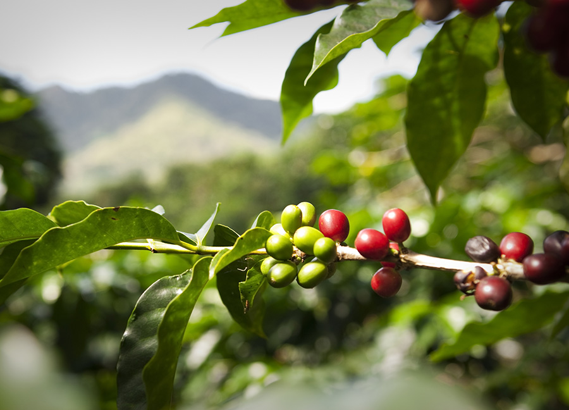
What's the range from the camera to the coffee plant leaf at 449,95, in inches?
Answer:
11.0 inches
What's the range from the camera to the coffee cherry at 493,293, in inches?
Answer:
7.3 inches
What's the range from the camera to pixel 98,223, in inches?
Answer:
8.2 inches
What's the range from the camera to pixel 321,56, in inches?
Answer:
8.3 inches
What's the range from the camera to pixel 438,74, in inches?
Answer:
10.8 inches
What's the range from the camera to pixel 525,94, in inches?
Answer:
11.0 inches
